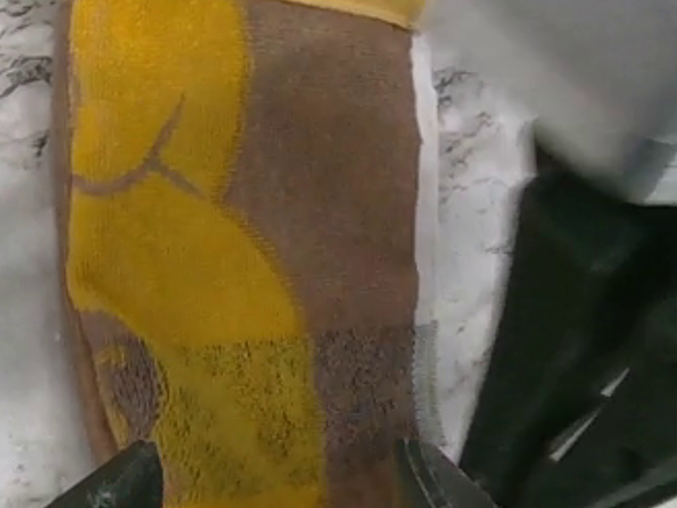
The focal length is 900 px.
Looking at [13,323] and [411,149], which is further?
[411,149]

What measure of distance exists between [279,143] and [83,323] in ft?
0.263

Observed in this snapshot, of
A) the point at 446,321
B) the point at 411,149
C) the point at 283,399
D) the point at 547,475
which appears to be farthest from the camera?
the point at 446,321

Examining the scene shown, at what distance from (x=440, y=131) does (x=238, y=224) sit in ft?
0.328

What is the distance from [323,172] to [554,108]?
0.584ft

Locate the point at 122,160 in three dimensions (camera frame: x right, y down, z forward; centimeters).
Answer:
(-6.0, -2.6, 25.0)

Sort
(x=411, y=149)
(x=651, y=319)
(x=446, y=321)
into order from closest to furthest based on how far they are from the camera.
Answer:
(x=651, y=319)
(x=411, y=149)
(x=446, y=321)

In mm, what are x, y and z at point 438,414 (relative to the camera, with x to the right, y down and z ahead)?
(36, 59, 323)

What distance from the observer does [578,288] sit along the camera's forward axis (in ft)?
0.501

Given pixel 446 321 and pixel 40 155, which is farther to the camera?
pixel 446 321

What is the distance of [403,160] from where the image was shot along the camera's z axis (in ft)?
0.973

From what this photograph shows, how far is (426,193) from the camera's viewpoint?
328 mm

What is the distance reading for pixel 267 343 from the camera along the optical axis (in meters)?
0.269

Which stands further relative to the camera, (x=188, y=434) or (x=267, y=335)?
(x=267, y=335)

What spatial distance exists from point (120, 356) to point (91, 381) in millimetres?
11

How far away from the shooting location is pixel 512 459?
0.187m

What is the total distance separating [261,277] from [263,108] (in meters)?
0.050

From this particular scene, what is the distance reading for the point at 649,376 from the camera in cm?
15.4

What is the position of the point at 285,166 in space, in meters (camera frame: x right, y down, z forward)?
(-0.016, -0.026, 0.276)

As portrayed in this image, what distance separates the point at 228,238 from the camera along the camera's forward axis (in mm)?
266

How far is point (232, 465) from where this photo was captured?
252 millimetres

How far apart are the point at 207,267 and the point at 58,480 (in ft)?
0.244

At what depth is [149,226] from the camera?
253 millimetres
